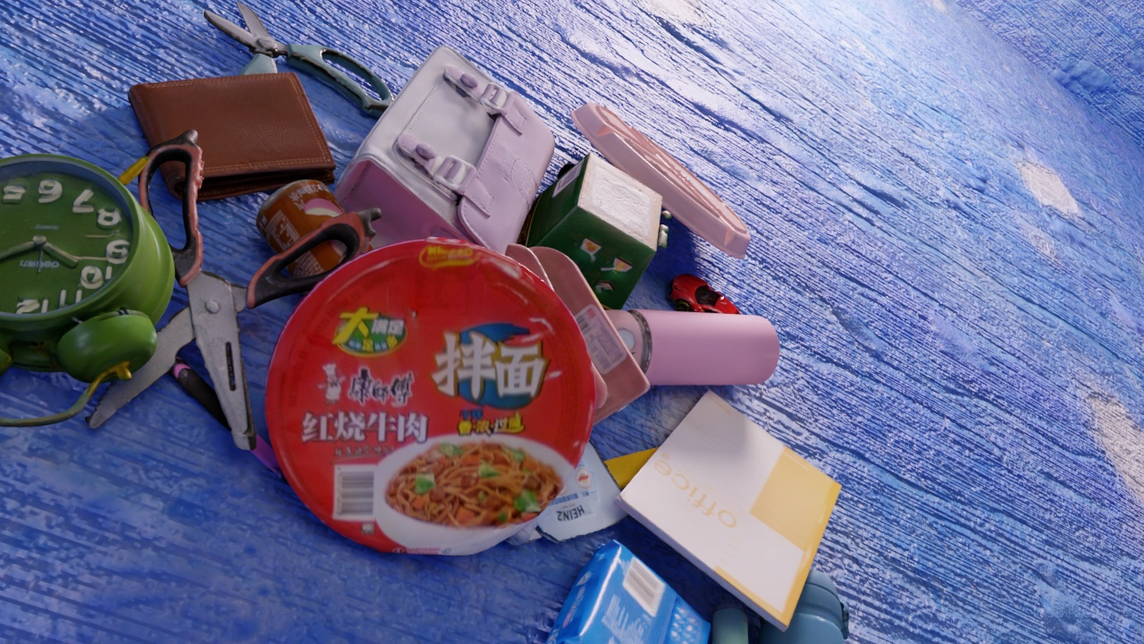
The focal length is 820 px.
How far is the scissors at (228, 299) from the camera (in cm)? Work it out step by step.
Edge pixels: (203, 158), (88, 423)
Actual size parallel to the image plane ≈ 17.8 cm
Size in pixels = √((203 − 88)² + (423 − 158)²) = 289 px
Depth = focal length × actual size ÷ size in pixels = 820 × 17.8 ÷ 289 = 50.5 cm
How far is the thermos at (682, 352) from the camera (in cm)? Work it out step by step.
Edge pixels: (626, 347), (780, 347)
Actual size parallel to the image plane ≈ 13.3 cm
Size in pixels = 780 − 626 = 154 px
Depth = focal length × actual size ÷ size in pixels = 820 × 13.3 ÷ 154 = 70.8 cm
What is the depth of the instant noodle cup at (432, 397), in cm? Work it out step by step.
Edge pixels: (265, 397), (596, 397)
Actual size parallel to the image plane ≈ 20.6 cm
Size in pixels = 596 − 265 = 331 px
Depth = focal length × actual size ÷ size in pixels = 820 × 20.6 ÷ 331 = 51.0 cm
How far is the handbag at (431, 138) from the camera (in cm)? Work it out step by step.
Edge pixels: (490, 76), (375, 246)
Actual size parallel to the image plane ≈ 17.0 cm
Size in pixels = √((490 − 375)² + (246 − 76)²) = 205 px
Depth = focal length × actual size ÷ size in pixels = 820 × 17.0 ÷ 205 = 68.0 cm
